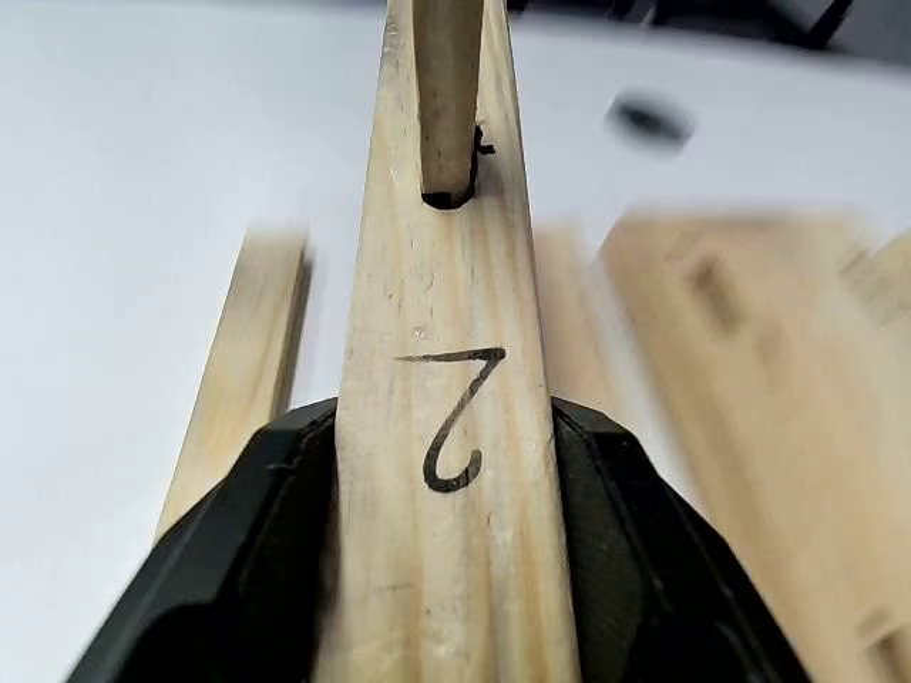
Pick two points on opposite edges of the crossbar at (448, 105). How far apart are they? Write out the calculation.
Real size ~ 1.1 cm
Edge pixels: (419, 105), (476, 105)
Apparent size = 476 - 419 = 57 px
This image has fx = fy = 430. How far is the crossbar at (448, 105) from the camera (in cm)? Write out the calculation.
Depth = focal length * real size / apparent size = 430 * 1.1 / 57 = 8.3 cm
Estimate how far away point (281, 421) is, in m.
0.078
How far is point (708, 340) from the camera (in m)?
0.195
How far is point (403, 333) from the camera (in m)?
0.087
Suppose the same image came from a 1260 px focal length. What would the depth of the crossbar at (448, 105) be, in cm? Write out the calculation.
Depth = focal length * real size / apparent size = 1260 * 1.1 / 57 = 24.3 cm
